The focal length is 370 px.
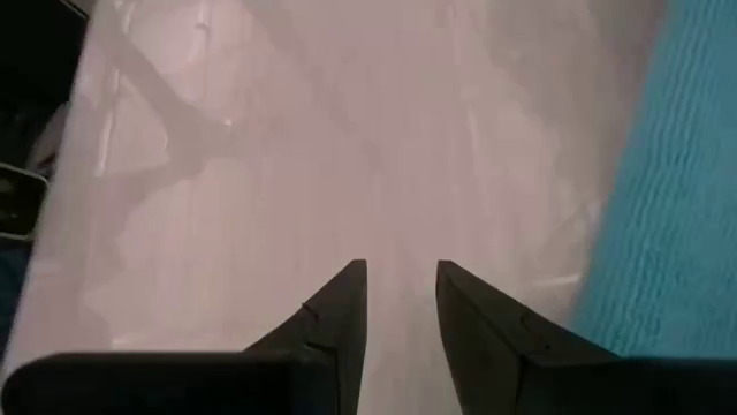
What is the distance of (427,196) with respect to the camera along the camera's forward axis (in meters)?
0.15

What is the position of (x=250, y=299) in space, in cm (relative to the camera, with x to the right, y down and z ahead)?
(-5.3, 4.1, 17.0)

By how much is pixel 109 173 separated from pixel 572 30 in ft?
0.90

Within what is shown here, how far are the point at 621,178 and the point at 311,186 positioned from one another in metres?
0.12

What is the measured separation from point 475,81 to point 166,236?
0.581 feet

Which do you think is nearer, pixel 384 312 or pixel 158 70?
pixel 384 312

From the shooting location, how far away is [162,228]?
207mm

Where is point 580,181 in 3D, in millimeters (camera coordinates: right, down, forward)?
(76, -10, 132)

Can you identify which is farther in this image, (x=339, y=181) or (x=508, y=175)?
(x=339, y=181)

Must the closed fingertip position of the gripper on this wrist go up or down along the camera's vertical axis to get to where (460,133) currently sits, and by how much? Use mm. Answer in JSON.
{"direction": "up", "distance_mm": 50}

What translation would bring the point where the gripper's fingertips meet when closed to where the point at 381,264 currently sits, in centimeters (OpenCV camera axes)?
(-0.5, 0.4, 4.2)

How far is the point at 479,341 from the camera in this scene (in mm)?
74

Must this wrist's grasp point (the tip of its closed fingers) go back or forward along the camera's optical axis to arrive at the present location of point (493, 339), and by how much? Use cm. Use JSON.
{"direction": "back", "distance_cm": 4.1}

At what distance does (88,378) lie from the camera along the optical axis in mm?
35

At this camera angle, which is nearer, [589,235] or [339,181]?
[589,235]

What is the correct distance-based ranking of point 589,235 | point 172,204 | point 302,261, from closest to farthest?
point 589,235, point 302,261, point 172,204

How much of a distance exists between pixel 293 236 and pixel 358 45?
0.10 m

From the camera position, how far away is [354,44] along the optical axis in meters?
0.20

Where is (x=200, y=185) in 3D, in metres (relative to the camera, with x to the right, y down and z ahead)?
(-0.093, -0.013, 0.207)

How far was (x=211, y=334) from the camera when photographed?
17.1 centimetres

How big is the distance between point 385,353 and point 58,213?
249mm

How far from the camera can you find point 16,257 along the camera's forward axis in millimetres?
236

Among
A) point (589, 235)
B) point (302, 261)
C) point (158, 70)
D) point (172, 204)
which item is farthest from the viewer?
point (158, 70)

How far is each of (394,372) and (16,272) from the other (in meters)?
0.25

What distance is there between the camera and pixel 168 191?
0.704 feet

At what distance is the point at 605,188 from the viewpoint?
12.8 centimetres

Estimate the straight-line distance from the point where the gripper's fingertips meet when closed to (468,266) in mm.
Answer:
39
